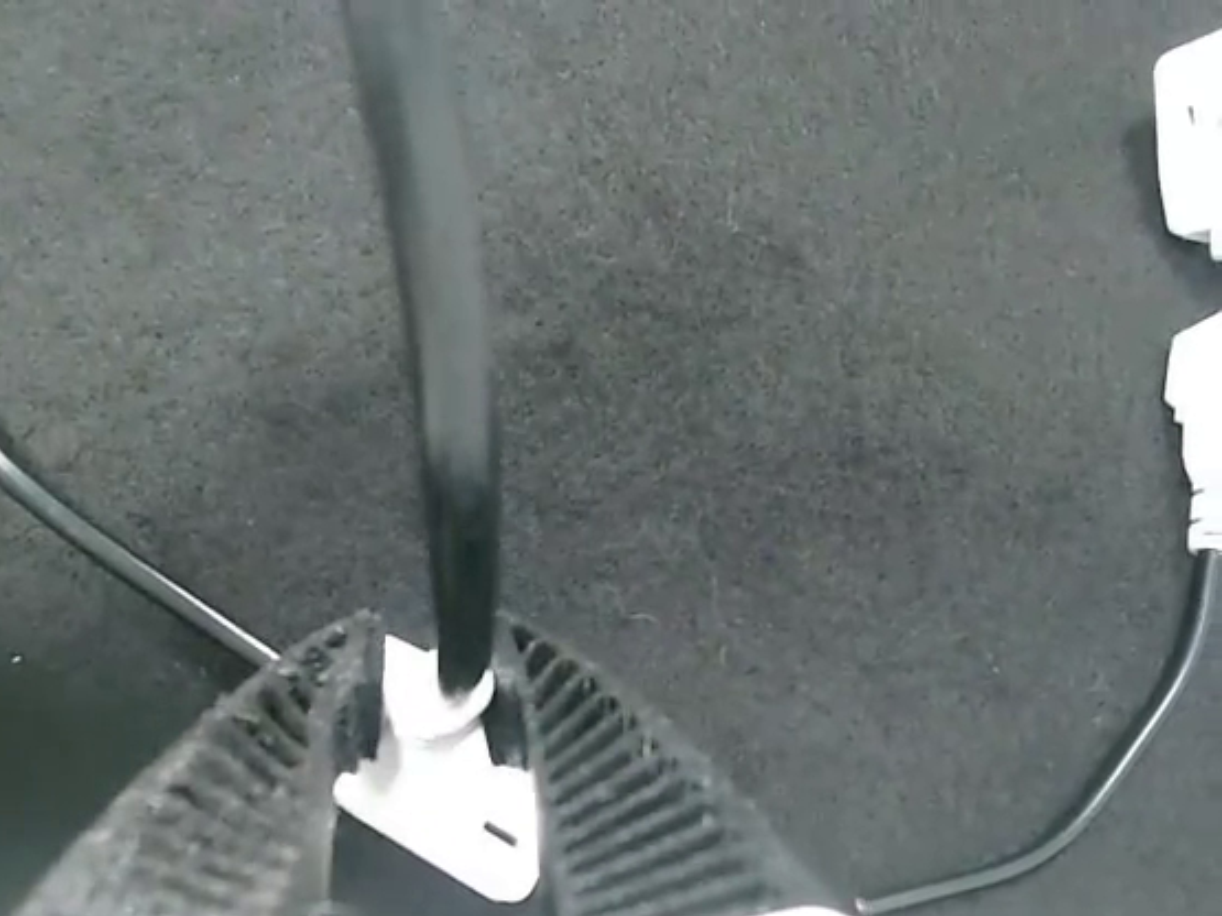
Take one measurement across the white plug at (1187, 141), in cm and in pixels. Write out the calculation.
Actual span ≈ 4.9 cm
Endpoints: (1187, 45), (1187, 238)
Span in the image = 238 − 45 = 193 px
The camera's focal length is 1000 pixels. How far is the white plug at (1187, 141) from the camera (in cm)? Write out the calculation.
Depth = focal length × actual span ÷ span in the image = 1000 × 4.9 ÷ 193 = 25.4 cm
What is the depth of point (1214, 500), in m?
0.228
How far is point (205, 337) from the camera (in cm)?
21.2
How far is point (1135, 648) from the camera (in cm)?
22.3
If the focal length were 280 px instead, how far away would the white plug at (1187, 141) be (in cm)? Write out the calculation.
Depth = focal length × actual span ÷ span in the image = 280 × 4.9 ÷ 193 = 7.1 cm
